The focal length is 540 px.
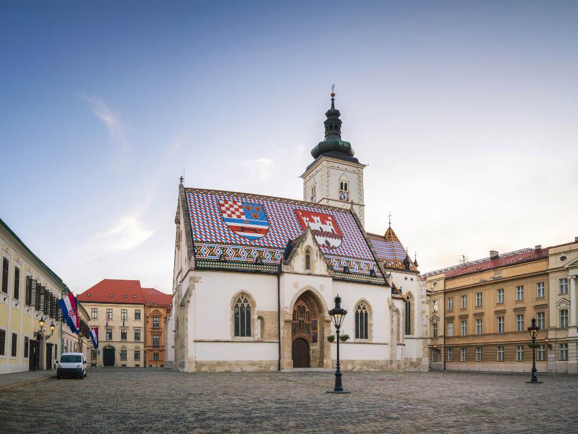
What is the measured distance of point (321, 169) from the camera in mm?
72202

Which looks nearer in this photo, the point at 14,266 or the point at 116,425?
the point at 116,425

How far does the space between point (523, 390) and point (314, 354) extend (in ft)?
68.5

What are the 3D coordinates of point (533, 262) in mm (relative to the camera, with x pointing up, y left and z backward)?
(-4370, -23674, -51919)

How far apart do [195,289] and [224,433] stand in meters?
28.0

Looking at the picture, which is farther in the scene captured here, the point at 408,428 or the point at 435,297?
the point at 435,297

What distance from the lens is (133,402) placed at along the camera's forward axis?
15868 millimetres

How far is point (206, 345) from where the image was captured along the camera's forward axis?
37606mm

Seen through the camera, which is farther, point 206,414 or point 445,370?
point 445,370

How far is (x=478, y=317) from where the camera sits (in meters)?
58.0

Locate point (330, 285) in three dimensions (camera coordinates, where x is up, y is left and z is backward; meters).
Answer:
(-5.40, -3.26, -42.23)

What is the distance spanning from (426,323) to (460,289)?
10495 millimetres

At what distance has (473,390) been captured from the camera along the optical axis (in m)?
22.3

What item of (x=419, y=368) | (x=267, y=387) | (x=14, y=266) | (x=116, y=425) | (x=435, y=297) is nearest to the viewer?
(x=116, y=425)

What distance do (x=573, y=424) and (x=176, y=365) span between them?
34615 millimetres

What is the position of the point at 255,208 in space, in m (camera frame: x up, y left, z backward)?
(0.67, 2.88, -45.49)

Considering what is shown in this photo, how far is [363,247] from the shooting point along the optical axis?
4896 centimetres

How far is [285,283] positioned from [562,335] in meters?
26.4

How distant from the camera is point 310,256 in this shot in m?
41.9

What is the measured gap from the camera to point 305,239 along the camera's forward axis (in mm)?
41817

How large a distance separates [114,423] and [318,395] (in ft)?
30.4

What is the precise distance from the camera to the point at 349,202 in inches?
2804

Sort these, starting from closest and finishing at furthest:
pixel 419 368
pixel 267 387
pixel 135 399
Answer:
pixel 135 399 → pixel 267 387 → pixel 419 368
